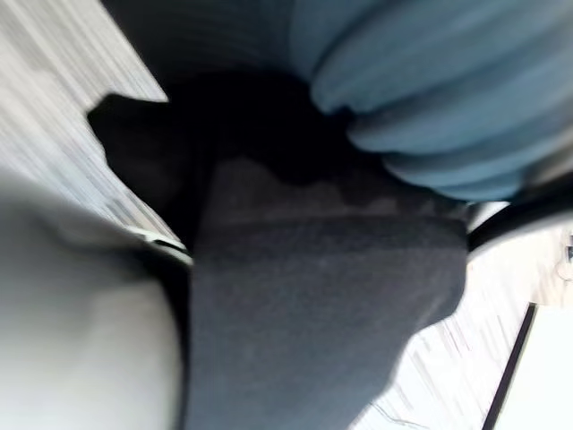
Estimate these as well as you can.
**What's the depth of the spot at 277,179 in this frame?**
6.6 cm

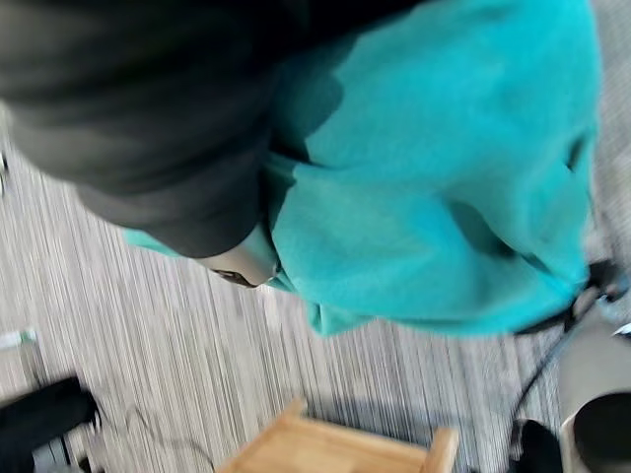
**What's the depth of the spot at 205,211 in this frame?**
8.8 cm

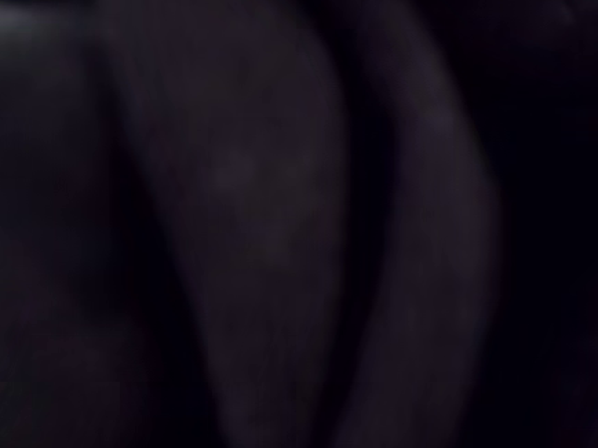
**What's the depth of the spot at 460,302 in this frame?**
5.5 cm

